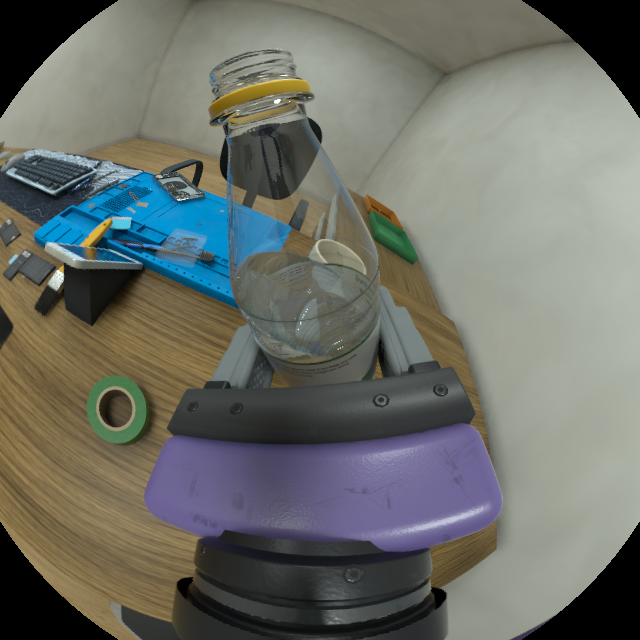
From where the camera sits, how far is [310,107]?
6.408ft

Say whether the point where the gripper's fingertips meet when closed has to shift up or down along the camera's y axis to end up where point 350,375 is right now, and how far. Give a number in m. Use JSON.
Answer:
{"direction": "down", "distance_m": 0.031}

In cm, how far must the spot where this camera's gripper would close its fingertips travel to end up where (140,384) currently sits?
19.1

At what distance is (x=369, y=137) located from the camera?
86.28 inches

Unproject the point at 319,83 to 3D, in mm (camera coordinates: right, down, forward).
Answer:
(-6, -2871, 1694)

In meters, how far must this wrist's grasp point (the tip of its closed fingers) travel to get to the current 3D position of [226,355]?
0.07

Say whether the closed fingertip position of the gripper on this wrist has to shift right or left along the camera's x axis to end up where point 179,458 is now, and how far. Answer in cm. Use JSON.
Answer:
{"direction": "left", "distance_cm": 4.2}

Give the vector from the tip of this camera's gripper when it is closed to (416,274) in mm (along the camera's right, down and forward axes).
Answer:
(363, -167, 646)

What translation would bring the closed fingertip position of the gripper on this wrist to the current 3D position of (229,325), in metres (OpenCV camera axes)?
(-0.113, 0.012, 0.110)

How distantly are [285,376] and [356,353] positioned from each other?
37 millimetres

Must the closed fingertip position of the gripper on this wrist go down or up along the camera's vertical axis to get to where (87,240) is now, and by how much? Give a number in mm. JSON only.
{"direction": "up", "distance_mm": 101}

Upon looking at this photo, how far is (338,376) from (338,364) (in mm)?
10

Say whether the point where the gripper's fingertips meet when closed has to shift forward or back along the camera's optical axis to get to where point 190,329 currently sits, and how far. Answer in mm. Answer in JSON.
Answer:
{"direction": "forward", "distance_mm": 79}

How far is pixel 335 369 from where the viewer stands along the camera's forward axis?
92 mm

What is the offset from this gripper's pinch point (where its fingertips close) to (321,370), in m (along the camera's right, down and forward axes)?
(-0.002, 0.026, -0.062)

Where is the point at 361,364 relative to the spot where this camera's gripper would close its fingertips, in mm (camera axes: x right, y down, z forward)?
(17, 26, -52)

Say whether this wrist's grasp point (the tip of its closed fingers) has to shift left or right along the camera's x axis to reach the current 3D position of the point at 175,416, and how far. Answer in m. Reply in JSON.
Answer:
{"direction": "left", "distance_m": 0.051}

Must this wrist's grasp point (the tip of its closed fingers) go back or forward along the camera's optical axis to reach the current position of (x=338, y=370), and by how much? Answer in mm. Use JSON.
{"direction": "back", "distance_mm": 60}

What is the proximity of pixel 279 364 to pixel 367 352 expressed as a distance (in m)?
0.04

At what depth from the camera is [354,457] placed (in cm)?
4.5
